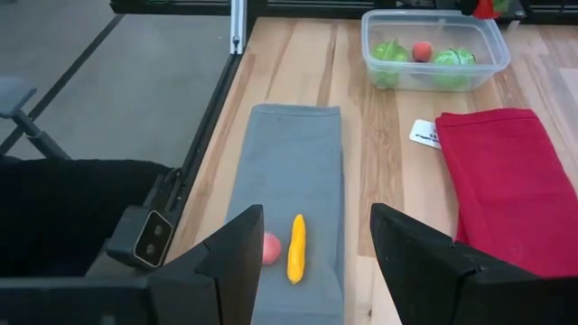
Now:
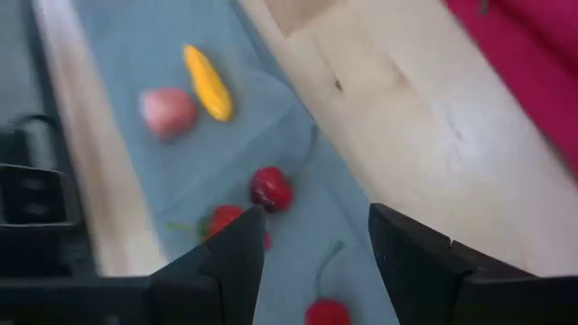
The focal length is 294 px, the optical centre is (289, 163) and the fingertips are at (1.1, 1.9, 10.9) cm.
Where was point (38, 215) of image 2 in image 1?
[147, 254]
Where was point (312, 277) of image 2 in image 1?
out of view
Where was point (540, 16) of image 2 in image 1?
out of view
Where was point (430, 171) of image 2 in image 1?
out of view
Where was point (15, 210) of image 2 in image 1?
[142, 246]
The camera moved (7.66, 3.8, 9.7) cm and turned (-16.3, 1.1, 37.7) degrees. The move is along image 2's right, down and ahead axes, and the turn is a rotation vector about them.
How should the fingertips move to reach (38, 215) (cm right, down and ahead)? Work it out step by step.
Same point in image 1: (147, 254)
Lens distortion: small
Without the rotation = (147, 254) rotated by (16.3, -1.1, -37.7) degrees = (206, 237)
Disparity in x = 206 - 38 = 168 px
Pixels from centre = 206 - 289 = -83 px
Depth = (focal length · move right - pixels from centre · move ahead) / disparity = (294 · 7.66 - (-83) · 9.7) / 168 = (2252.04 - (-805.1)) / 168 = 3057.14 / 168 = 18.2 cm
Right of the camera ≈ -15.8 cm
Down from the camera ≈ 3.2 cm
From the fingertips = (right, down, depth) - fingertips = (-15.8, 3.2, 18.2) - (1.1, 1.9, 10.9) = (-16.9, 1.3, 7.3) cm
Would the fingertips close on that exact spot? no
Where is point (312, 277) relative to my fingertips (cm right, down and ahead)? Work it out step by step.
Same point in image 1: out of view, so can't triangulate
Estimated depth ≈ 14.7 cm
Right of the camera = (x - centre x) · depth / focal length = (312 - 289) · 14.7 / 294 = 1.1 cm
Down from the camera = (y - centre y) · depth / focal length = (277 - 163) · 14.7 / 294 = 5.7 cm
From the fingertips = (right, down, depth) - fingertips = (1.1, 5.7, 14.7) - (1.1, 1.9, 10.9) = (0.0, 3.8, 3.8) cm
Would the fingertips close on that exact spot? no
